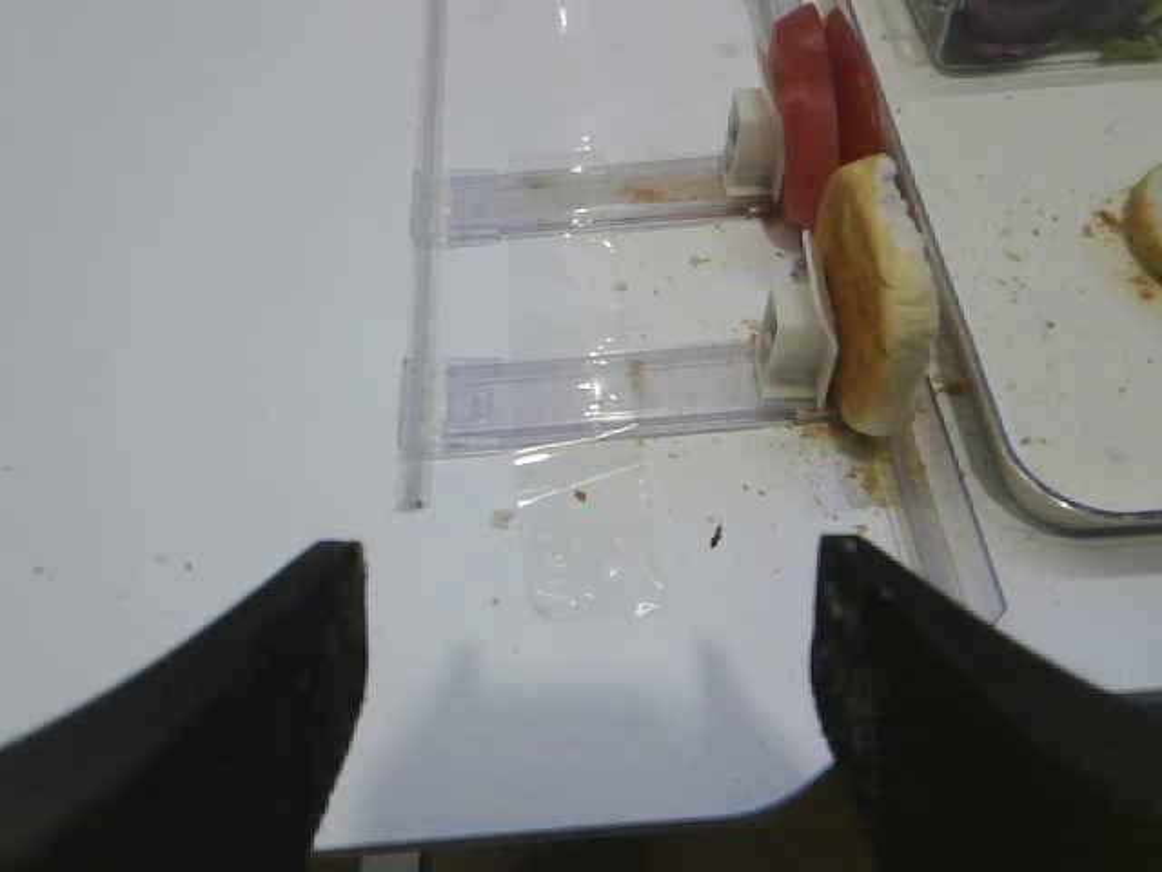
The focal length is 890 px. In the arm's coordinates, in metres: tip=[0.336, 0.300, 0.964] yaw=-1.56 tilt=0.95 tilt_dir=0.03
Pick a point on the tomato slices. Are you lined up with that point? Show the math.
Tomato slices: at (827, 108)
Where the gripper would land if it went straight down: (599, 798)
Gap right in the image ~ 0.084 m
Gap up in the image ~ 0.211 m
Image right, in the arm's axes = (cos(yaw), sin(yaw)) = (cos(-1.56), sin(-1.56)) = (0.011, -1.000)
Image up, in the arm's axes = (-sin(yaw), cos(yaw)) = (1.000, 0.011)
Move = gap right * image right + gap up * image up = 0.084 * (0.011, -1.000) + 0.211 * (1.000, 0.011) = (0.212, -0.082) m
Goal = tip + move = (0.336, 0.300) + (0.212, -0.082) = (0.548, 0.218) m
Distance to move = sqrt(0.212**2 + (-0.082)**2) = 0.227 m
Lined up (within 0.02 m)? 0.227 >= 0.02, so no
